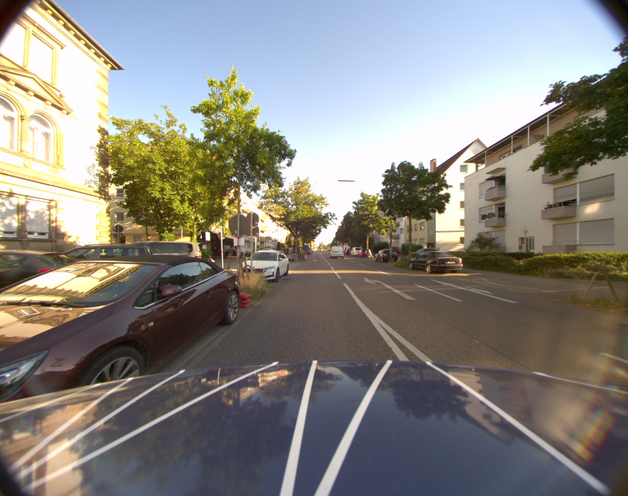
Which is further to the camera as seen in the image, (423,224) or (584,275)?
(423,224)

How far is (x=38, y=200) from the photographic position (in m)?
10.2

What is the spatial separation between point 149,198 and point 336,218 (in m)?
20.5

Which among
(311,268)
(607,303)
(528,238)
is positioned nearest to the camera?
(607,303)

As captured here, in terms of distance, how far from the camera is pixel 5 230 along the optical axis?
927 centimetres

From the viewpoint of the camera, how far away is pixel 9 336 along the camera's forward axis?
1783 mm

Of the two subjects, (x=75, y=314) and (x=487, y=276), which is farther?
(x=487, y=276)

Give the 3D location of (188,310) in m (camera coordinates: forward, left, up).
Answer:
(3.07, 1.76, -0.83)

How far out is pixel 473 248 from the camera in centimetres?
2562

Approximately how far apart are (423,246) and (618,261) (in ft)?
86.6

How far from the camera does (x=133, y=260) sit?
8966 mm

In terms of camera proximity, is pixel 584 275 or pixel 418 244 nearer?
pixel 584 275

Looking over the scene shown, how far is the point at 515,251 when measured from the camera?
68.1 ft

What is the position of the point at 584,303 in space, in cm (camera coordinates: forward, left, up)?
(610, -744, -146)

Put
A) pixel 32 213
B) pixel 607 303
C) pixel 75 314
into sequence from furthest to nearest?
1. pixel 32 213
2. pixel 607 303
3. pixel 75 314

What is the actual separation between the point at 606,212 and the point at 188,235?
3509 centimetres

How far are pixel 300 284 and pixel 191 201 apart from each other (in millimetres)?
10762

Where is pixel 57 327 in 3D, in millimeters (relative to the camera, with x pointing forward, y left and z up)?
(1969, 2303, -691)

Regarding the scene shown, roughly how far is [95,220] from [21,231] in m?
3.22

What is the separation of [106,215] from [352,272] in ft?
51.2

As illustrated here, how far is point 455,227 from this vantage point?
33393mm

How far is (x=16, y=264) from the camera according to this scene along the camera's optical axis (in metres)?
5.93

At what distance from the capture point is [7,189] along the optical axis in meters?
9.14
